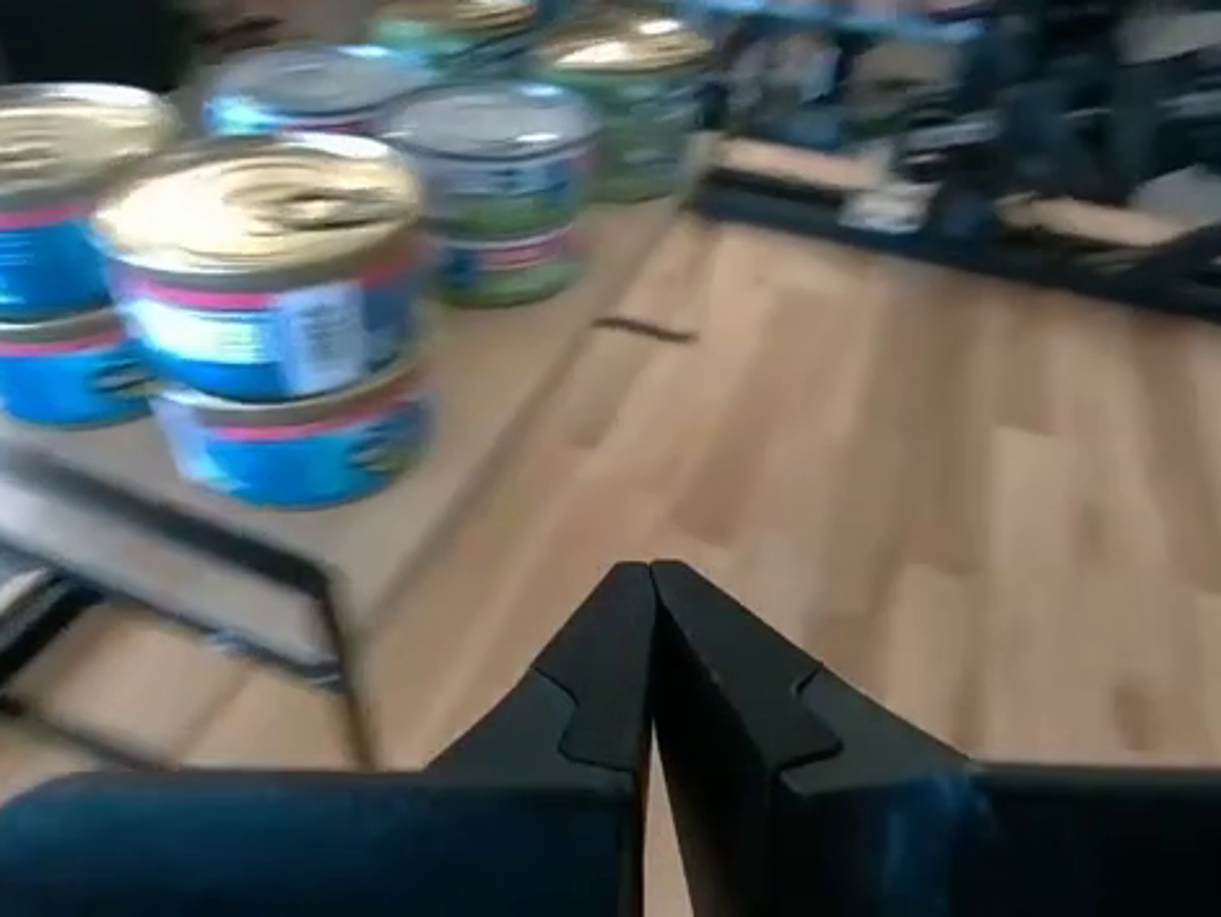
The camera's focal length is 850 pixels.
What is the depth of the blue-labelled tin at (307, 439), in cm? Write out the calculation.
Actual span ≈ 7.5 cm
Endpoints: (175, 454), (428, 426)
Span in pixels = √((428 − 175)² + (454 − 426)²) = 255 px
Depth = focal length × actual span / span in pixels = 850 × 7.5 / 255 = 25.0 cm
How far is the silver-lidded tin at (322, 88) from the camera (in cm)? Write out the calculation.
Actual span ≈ 8.6 cm
Endpoints: (208, 91), (421, 86)
Span in pixels = √((421 − 208)² + (91 − 86)²) = 213 px
Depth = focal length × actual span / span in pixels = 850 × 8.6 / 213 = 34.3 cm
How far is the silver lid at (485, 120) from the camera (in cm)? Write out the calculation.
Actual span ≈ 8.2 cm
Endpoints: (383, 120), (596, 120)
Span in pixels = 596 − 383 = 213 px
Depth = focal length × actual span / span in pixels = 850 × 8.2 / 213 = 32.7 cm
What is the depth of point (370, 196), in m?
0.227
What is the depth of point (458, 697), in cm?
37.8
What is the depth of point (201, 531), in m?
0.209
